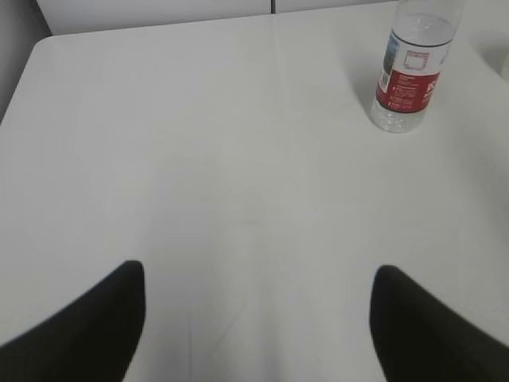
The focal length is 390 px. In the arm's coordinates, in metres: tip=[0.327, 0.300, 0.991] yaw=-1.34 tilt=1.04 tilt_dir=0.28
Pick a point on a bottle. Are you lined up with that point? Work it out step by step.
Bottle: pixel (413, 68)
Where the gripper would land if it went straight down: below the picture
Gap right in the picture ≈ 0.148 m
Gap up in the picture ≈ 0.297 m
Picture right, in the arm's axes = (cos(yaw), sin(yaw)) = (cos(-1.34), sin(-1.34)) = (0.229, -0.973)
Picture up, in the arm's axes = (-sin(yaw), cos(yaw)) = (0.973, 0.229)
Move = gap right * picture right + gap up * picture up = 0.148 * (0.229, -0.973) + 0.297 * (0.973, 0.229) = (0.323, -0.076) m
Target = tip + move = (0.327, 0.300) + (0.323, -0.076) = (0.650, 0.224) m
Distance to move = sqrt(0.323^2 + (-0.076)^2) = 0.332 m
Lined up (within 0.02 m)? 0.332 >= 0.02, so no
